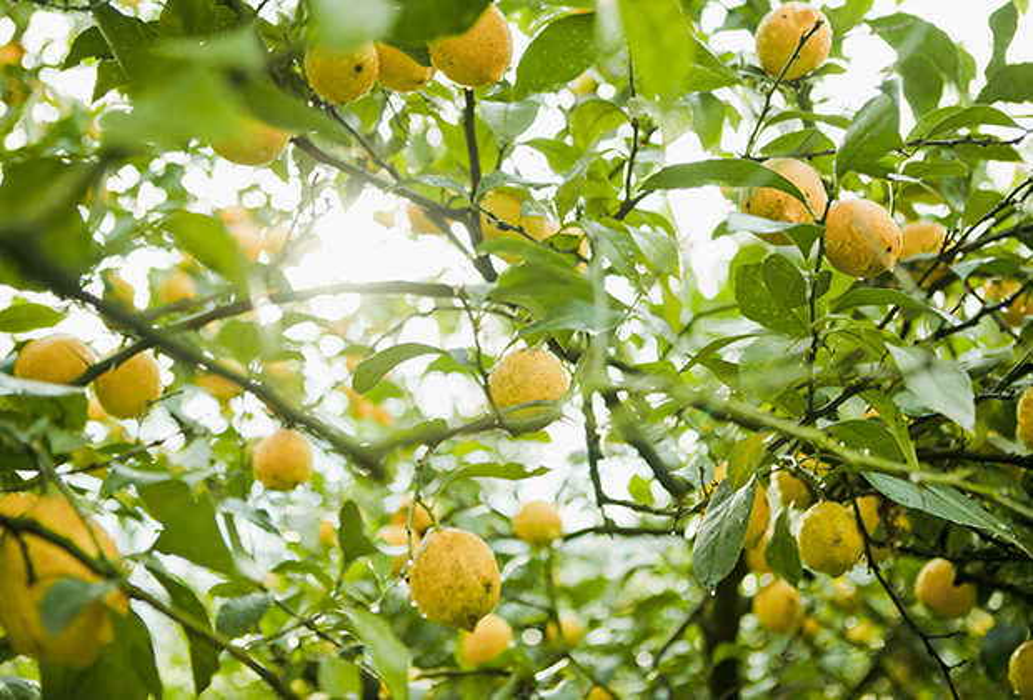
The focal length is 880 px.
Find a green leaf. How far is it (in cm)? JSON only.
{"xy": [722, 532], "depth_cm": 60.0}
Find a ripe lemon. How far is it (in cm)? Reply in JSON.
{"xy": [454, 579], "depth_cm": 61.1}
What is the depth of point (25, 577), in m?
0.49
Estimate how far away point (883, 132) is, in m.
0.54
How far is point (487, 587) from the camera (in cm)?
62.1
